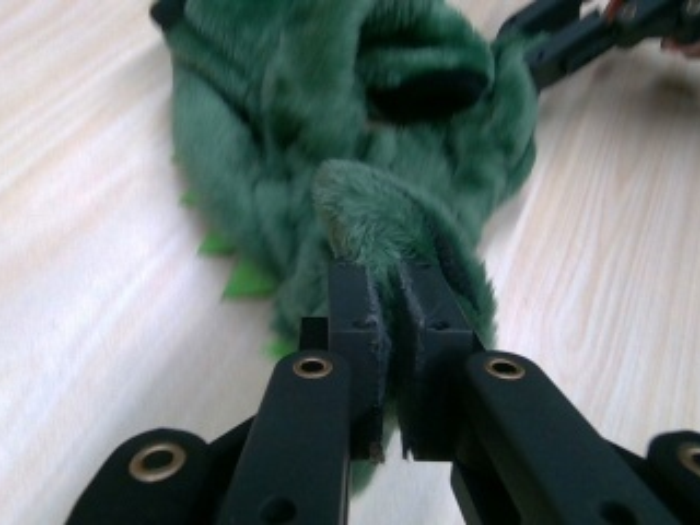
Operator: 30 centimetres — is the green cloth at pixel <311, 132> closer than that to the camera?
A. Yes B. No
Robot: A.
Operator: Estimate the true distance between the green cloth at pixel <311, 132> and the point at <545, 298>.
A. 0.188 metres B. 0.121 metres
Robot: B.
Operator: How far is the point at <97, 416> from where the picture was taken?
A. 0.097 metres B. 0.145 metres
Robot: B.
